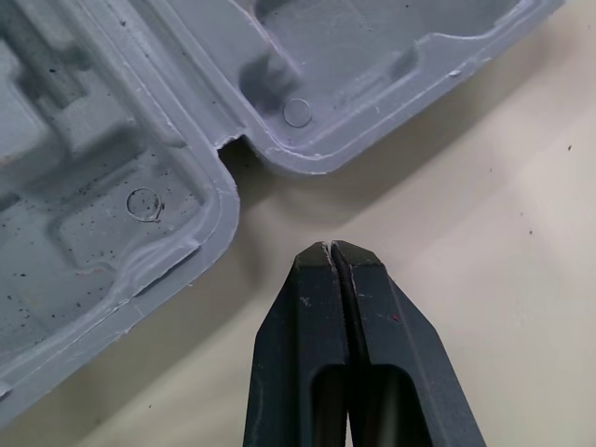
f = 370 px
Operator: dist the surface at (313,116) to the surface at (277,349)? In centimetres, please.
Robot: 6.4
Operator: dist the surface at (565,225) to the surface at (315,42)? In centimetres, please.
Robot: 9.4
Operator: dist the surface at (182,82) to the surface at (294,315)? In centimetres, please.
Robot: 6.0
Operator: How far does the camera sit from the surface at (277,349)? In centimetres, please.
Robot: 6.2
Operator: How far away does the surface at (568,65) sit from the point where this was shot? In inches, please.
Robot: 4.6
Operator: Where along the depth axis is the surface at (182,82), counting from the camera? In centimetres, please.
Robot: 8.6
